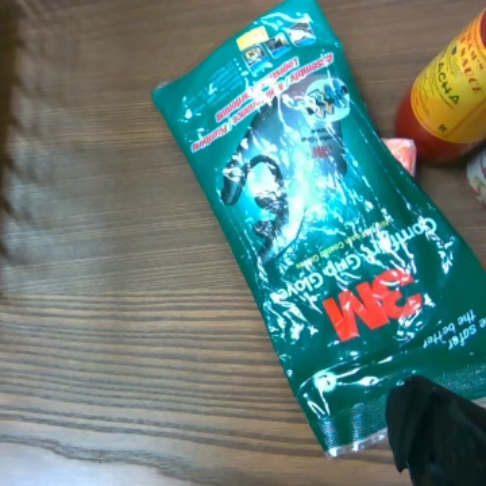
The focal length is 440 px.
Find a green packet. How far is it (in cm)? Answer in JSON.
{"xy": [385, 311], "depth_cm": 27.1}
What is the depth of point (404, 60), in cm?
33.8
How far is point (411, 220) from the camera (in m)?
0.268
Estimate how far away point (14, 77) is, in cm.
38.3
